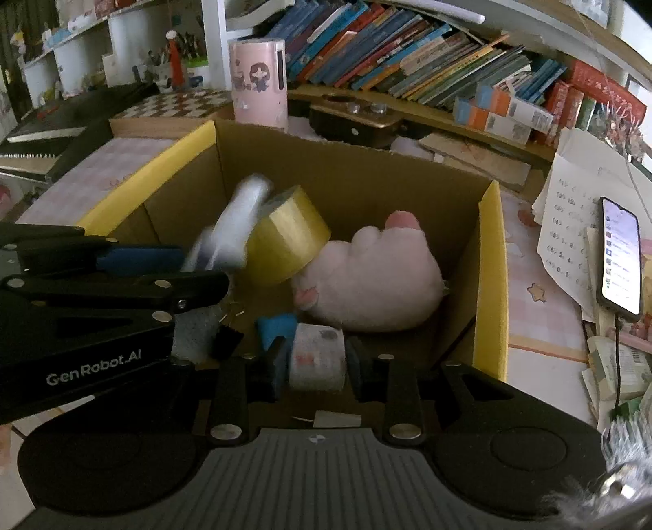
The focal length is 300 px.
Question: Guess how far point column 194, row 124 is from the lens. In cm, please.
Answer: approximately 43.6 cm

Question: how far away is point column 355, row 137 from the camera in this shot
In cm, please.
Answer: approximately 41.5 cm

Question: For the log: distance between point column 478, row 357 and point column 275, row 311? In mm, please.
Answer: approximately 161 mm

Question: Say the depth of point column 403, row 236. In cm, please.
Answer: approximately 18.8 cm

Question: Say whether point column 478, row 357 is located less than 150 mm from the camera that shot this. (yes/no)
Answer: yes

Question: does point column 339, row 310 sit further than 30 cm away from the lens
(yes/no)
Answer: no

